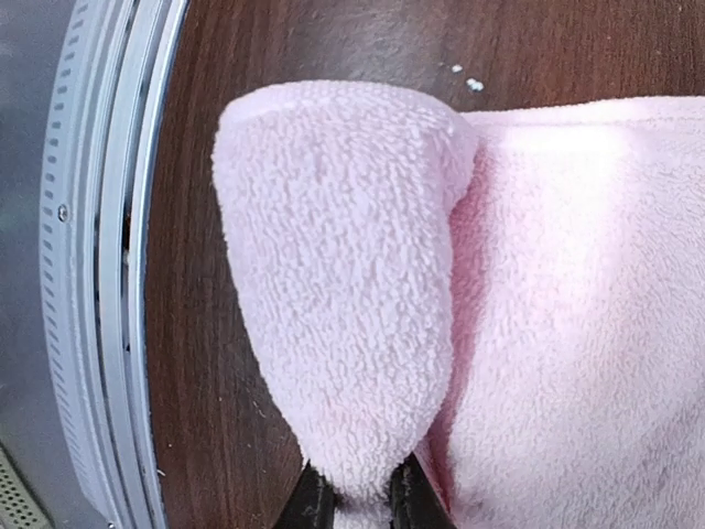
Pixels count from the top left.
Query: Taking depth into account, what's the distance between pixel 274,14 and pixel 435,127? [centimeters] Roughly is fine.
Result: 8 centimeters
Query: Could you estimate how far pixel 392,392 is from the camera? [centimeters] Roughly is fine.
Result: 8 centimeters
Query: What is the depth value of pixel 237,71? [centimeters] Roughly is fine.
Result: 12 centimeters
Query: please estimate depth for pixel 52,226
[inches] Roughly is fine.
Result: 7 inches
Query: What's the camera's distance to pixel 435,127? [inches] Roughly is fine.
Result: 3 inches
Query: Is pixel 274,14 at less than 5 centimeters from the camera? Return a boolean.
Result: false
